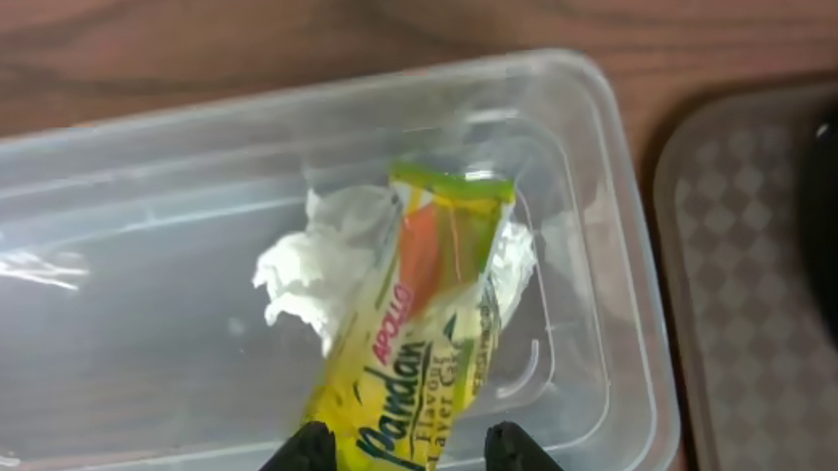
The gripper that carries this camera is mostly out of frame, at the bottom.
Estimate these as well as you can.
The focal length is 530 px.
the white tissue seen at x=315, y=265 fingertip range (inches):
5.9
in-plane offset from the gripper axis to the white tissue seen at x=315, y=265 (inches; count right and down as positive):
-1.6, 1.3
